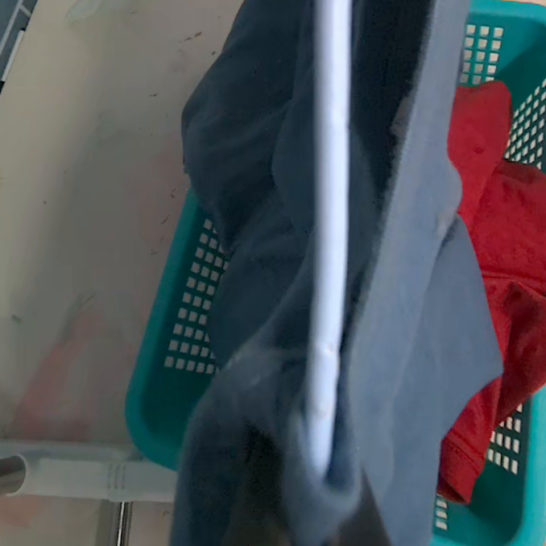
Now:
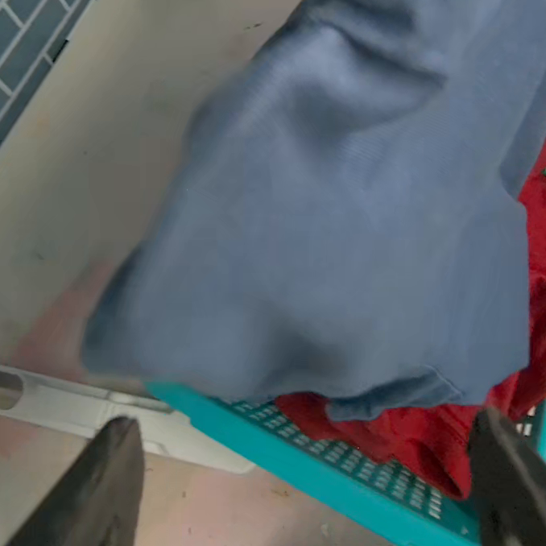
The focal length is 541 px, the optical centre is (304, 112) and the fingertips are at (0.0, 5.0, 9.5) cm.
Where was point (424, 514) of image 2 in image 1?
[433, 531]
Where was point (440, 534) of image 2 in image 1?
out of view
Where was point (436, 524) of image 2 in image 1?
[442, 538]
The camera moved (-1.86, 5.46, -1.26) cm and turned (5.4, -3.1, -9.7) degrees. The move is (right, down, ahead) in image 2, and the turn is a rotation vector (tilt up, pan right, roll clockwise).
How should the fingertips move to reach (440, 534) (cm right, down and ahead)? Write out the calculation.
Same point in image 1: out of view, so can't triangulate
Depth: about 27.6 cm
Right of the camera: about 7.0 cm
Down from the camera: about 20.1 cm
Offset = (right, down, depth) - fingertips = (7.0, 20.1, 27.6) - (0.0, 5.0, 9.5) = (7.0, 15.1, 18.1) cm
Would closing now pinch that exact spot? no
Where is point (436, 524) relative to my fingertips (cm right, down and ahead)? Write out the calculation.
Same point in image 1: (442, 538)
Lens distortion: small
Corrected for the turn = (442, 538) rotated by (-5.4, 3.1, 9.7) degrees = (401, 656)
Disparity in y = 656 - 524 = 132 px
Pixels from centre = 656 - 112 = 544 px
Depth = (focal length * move down - pixels from centre * move ahead) / disparity = (541 * 5.46 - 544 * (-1.26)) / 132 = (2953.86 - (-685.44)) / 132 = 3639.3 / 132 = 27.6 cm
Right of the camera: about 6.8 cm
Down from the camera: about 19.6 cm
Offset = (right, down, depth) - fingertips = (6.8, 19.6, 27.6) - (0.0, 5.0, 9.5) = (6.8, 14.6, 18.1) cm
Would closing now pinch that exact spot? no
